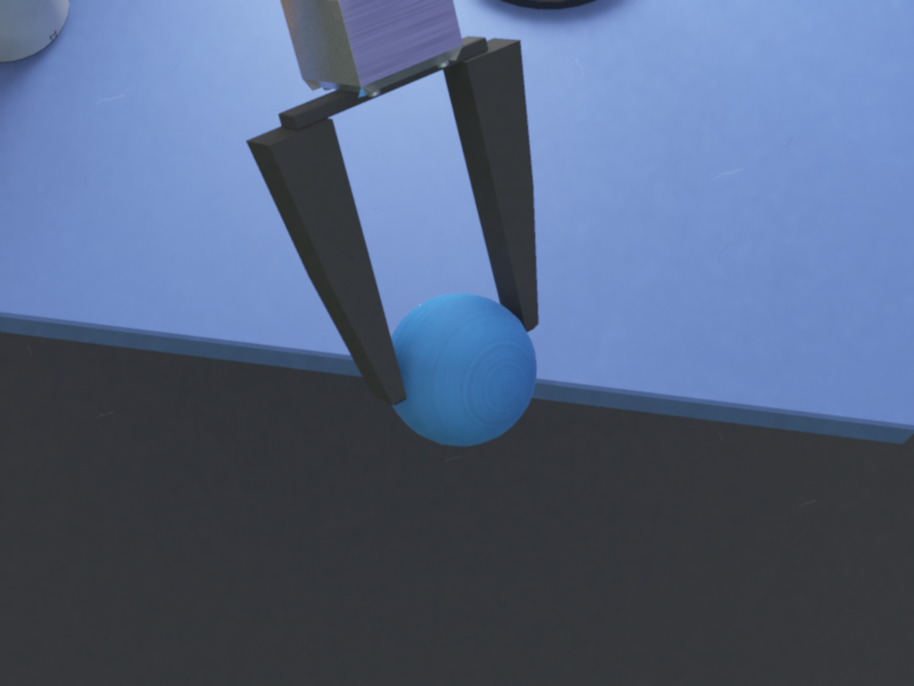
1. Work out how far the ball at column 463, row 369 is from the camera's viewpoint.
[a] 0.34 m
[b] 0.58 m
b
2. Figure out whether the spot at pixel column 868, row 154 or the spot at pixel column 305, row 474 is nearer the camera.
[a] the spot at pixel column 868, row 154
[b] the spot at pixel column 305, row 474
a
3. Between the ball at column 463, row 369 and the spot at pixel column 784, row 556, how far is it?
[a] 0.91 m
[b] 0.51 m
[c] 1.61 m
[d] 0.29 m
a
